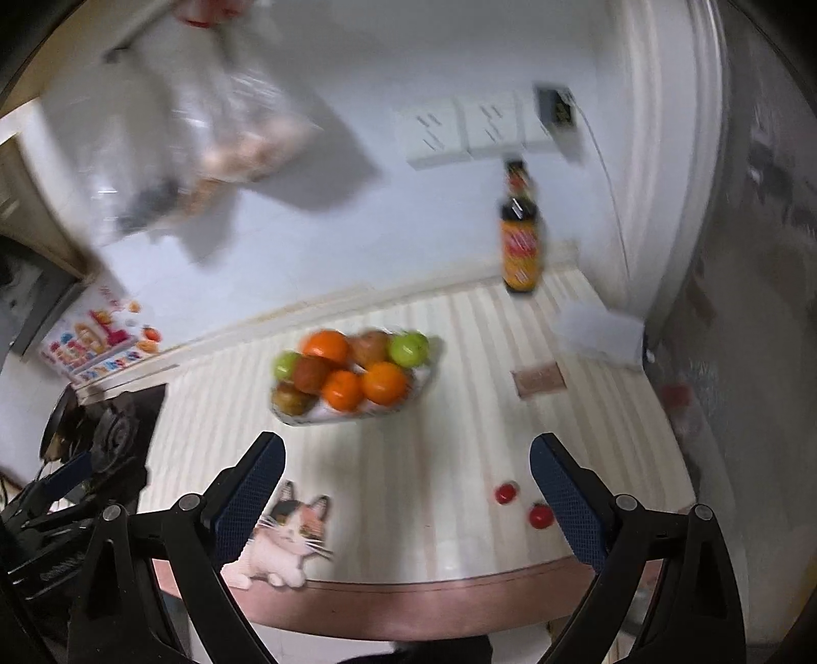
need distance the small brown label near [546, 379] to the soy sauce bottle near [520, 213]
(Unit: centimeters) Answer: 24.5 cm.
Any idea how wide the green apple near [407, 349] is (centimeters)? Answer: 5.6 cm.
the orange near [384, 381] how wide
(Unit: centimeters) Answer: 6.2 cm.
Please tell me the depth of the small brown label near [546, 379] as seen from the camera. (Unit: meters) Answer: 0.423 m.
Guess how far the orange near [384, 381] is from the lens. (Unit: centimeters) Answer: 42.1 cm.
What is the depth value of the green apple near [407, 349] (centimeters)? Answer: 43.5 cm.
